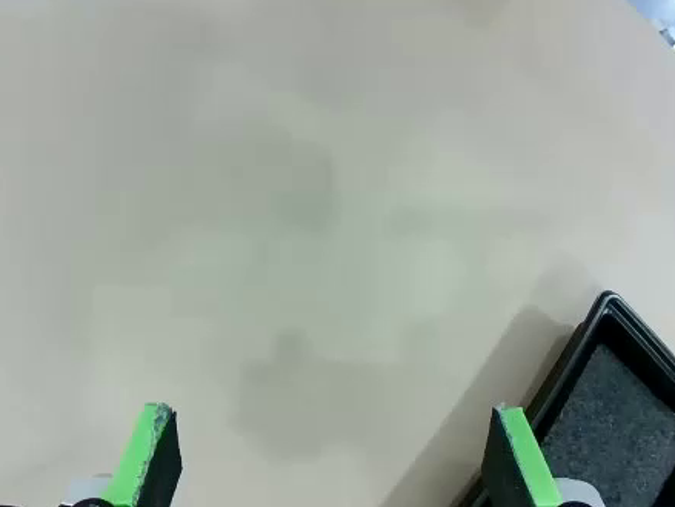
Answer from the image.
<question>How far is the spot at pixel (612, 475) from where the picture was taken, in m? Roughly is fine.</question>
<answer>0.26 m</answer>
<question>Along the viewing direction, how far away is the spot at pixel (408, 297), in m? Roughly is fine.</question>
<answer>0.27 m</answer>
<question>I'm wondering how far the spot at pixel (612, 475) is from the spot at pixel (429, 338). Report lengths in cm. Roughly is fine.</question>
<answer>13 cm</answer>
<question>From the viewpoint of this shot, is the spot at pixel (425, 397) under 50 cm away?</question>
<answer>yes</answer>
